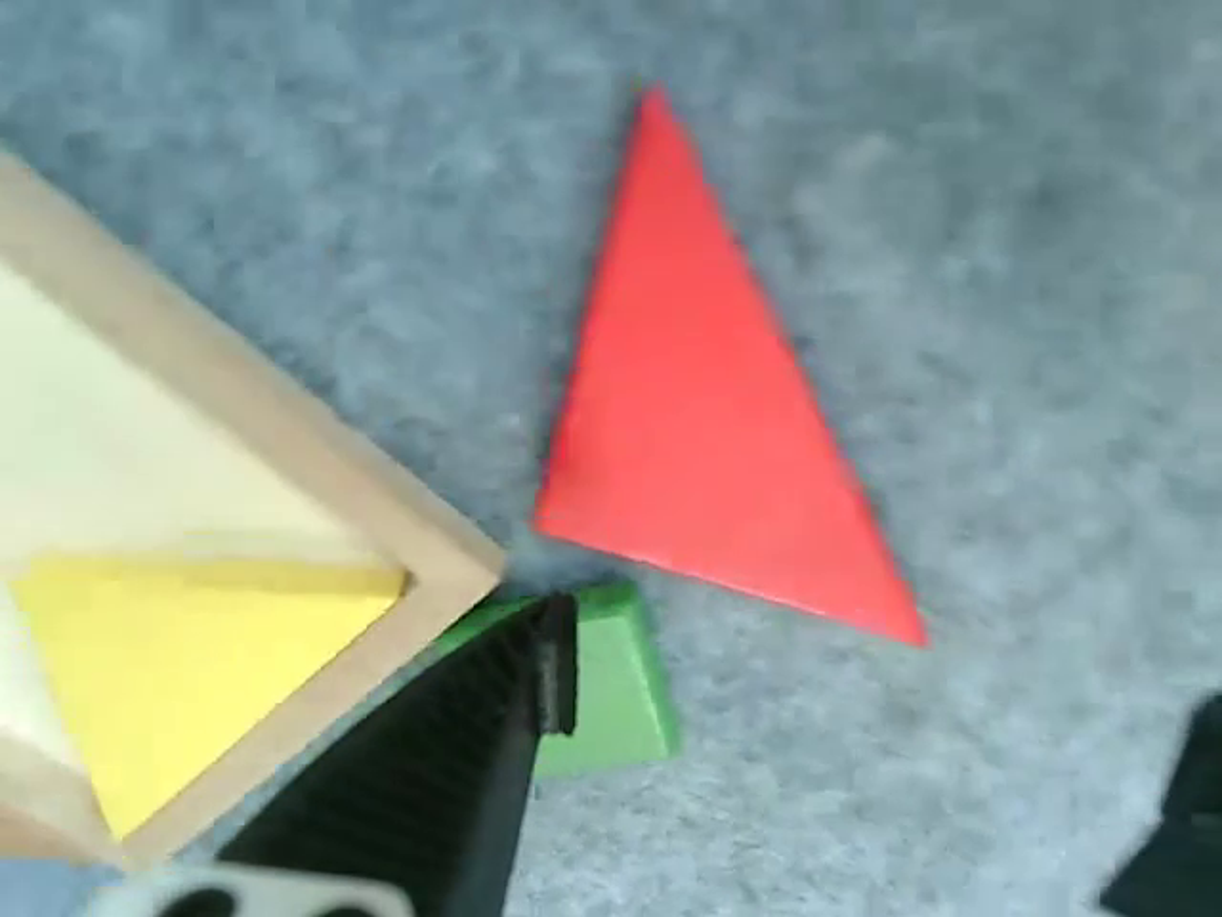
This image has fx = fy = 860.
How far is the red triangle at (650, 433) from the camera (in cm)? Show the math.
Actual span ≈ 4.4 cm
Edges: (545, 485), (795, 362)
Span in the image = sqrt((795 - 545)^2 + (485 - 362)^2) = 279 px
Distance from the camera = focal length * actual span / span in the image = 860 * 4.4 / 279 = 13.6 cm
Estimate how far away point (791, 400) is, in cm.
12.8
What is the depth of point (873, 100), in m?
0.116
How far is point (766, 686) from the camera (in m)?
0.164
